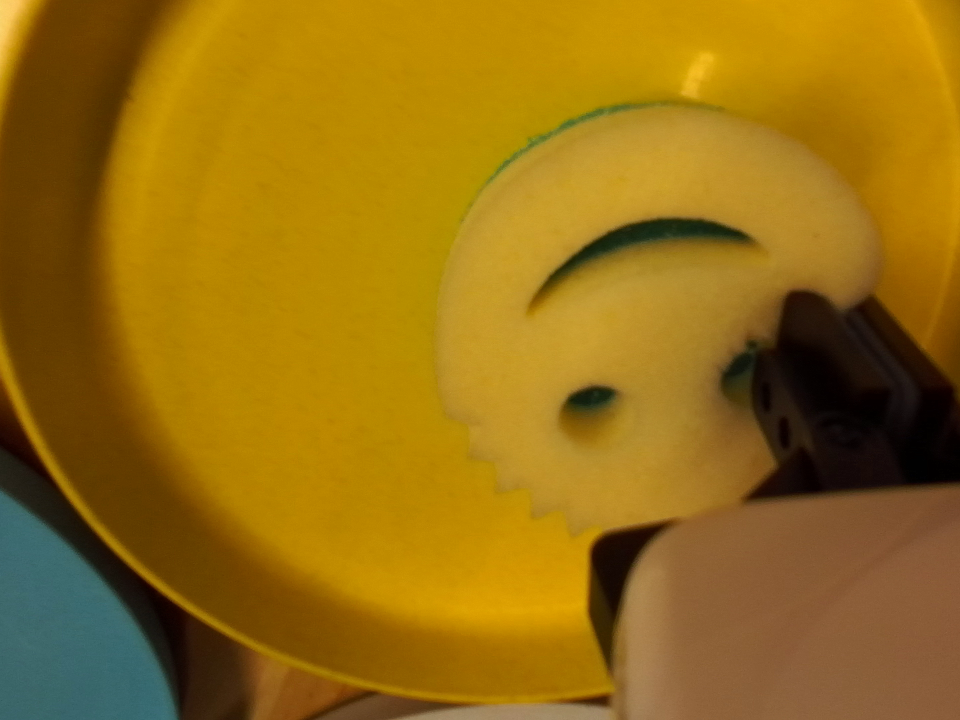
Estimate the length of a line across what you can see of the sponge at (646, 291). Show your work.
True span ~ 9.6 cm
Opposite edges: (530, 499), (744, 118)
Span in the image = sqrt((744 - 530)**2 + (499 - 118)**2) = 437 px
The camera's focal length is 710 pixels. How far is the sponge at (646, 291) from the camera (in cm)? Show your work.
Distance = focal length * true span / span in the image = 710 * 9.6 / 437 = 15.6 cm
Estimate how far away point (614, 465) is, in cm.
16.6
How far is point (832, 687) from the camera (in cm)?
6.0
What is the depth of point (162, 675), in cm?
19.7
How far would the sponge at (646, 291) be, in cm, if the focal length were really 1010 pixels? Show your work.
Distance = focal length * true span / span in the image = 1010 * 9.6 / 437 = 22.2 cm
